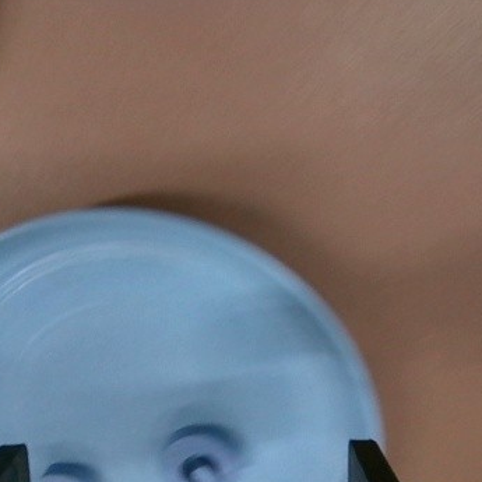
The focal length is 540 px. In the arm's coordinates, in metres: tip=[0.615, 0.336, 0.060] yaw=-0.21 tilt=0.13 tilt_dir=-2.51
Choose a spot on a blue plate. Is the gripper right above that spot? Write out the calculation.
Blue plate: pixel (185, 393)
Spot straight below the gripper: (209, 371)
Gap right in the picture ~ -0.010 m
Gap up in the picture ~ -0.009 m
Picture right, in the arm's axes = (cos(yaw), sin(yaw)) = (cos(-0.21), sin(-0.21)) = (0.978, -0.208)
Picture up, in the arm's axes = (-sin(yaw), cos(yaw)) = (0.208, 0.978)
Move = gap right * picture right + gap up * picture up = -0.010 * (0.978, -0.208) + (-0.009) * (0.208, 0.978) = (-0.012, -0.007) m
Target = tip + move = (0.615, 0.336) + (-0.012, -0.007) = (0.603, 0.329) m
Length of the move = sqrt((-0.012)**2 + (-0.007)**2) = 0.014 m
Lined up (within 0.02 m)? 0.014 < 0.02, so yes
